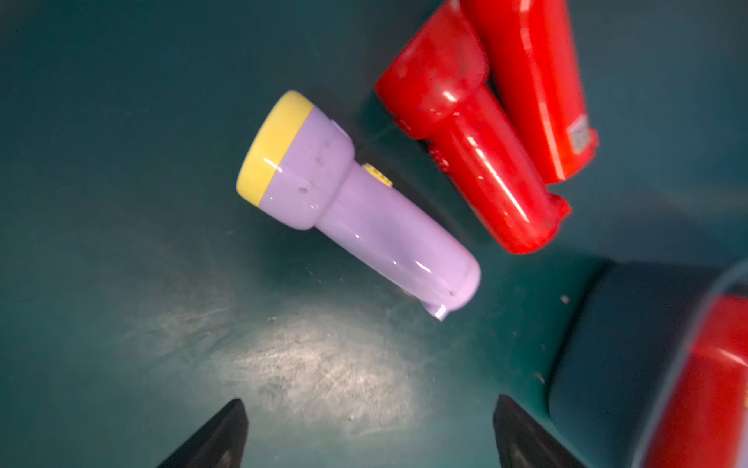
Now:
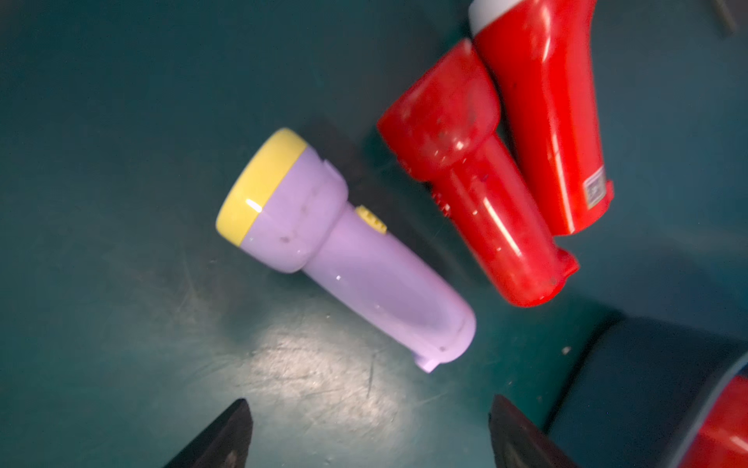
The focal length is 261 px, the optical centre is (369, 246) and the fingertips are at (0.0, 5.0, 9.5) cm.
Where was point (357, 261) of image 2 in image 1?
[367, 214]
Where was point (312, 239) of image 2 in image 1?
[325, 193]
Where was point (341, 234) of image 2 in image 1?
[350, 189]
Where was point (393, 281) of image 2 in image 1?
[401, 230]
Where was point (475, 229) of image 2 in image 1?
[471, 180]
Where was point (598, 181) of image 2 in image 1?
[583, 129]
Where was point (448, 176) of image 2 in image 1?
[445, 128]
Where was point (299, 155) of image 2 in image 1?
[308, 113]
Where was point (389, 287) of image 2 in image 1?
[398, 237]
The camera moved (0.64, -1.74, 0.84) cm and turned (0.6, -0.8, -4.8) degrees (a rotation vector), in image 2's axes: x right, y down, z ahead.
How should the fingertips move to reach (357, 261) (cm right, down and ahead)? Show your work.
Same point in image 1: (367, 214)
Lens distortion: small
Corrected for the turn = (367, 214) rotated by (-0.6, 0.8, 4.8) degrees = (373, 217)
Parallax in y = 217 - 261 = -44 px
Pixels from centre = 217 - 246 = -29 px
Depth = (focal length * move down - pixels from centre * move ahead) / parallax = (261 * (-1.74) - (-29) * 0.84) / (-44) = (-454.14 - (-24.36)) / (-44) = -429.78 / (-44) = 9.8 cm
Right of the camera = (x - centre x) * depth / focal length = (357 - 369) * 9.8 / 261 = -0.5 cm
Down from the camera = (y - centre y) * depth / focal length = (261 - 246) * 9.8 / 261 = 0.6 cm
Offset = (right, down, depth) - fingertips = (-0.5, 0.6, 9.8) - (0.0, 5.0, 9.5) = (-0.5, -4.4, 0.3) cm
Between the fingers? no
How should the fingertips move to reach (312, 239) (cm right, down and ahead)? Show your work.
Same point in image 1: (325, 193)
Lens distortion: small
Corrected for the turn = (325, 193) rotated by (-0.6, 0.8, 4.8) degrees = (333, 193)
Parallax in y = 193 - 239 = -46 px
Pixels from centre = 193 - 246 = -53 px
Depth = (focal length * move down - pixels from centre * move ahead) / parallax = (261 * (-1.74) - (-53) * 0.84) / (-46) = (-454.14 - (-44.52)) / (-46) = -409.62 / (-46) = 8.9 cm
Right of the camera = (x - centre x) * depth / focal length = (312 - 369) * 8.9 / 261 = -1.9 cm
Down from the camera = (y - centre y) * depth / focal length = (239 - 246) * 8.9 / 261 = -0.2 cm
Offset = (right, down, depth) - fingertips = (-1.9, -0.2, 8.9) - (0.0, 5.0, 9.5) = (-1.9, -5.2, -0.6) cm
Between the fingers? no
